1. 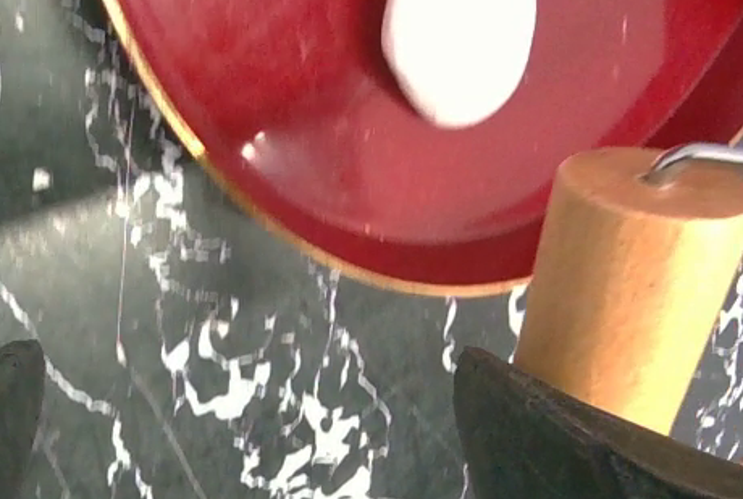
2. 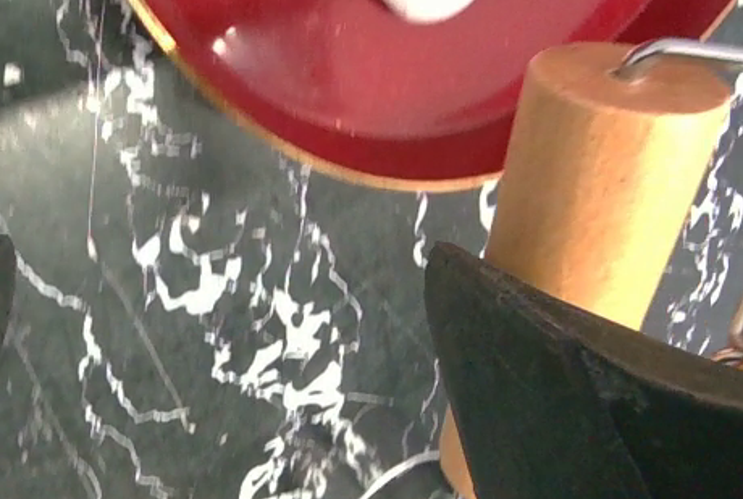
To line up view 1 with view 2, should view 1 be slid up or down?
up

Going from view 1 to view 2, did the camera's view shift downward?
yes

